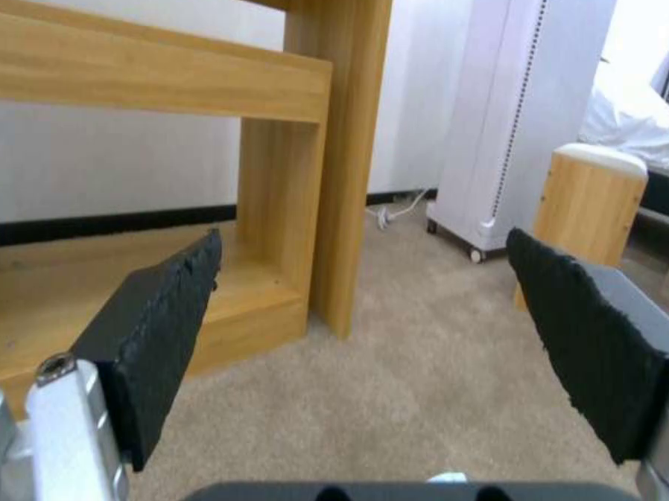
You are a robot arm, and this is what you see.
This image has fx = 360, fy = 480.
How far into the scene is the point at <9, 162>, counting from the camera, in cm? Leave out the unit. 97.0
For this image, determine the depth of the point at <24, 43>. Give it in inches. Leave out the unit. 17.7
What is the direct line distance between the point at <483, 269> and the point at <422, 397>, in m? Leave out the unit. 0.756
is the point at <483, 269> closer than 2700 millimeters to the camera yes
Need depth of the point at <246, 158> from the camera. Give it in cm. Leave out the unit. 102.5
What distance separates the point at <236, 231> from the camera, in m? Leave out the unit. 1.087
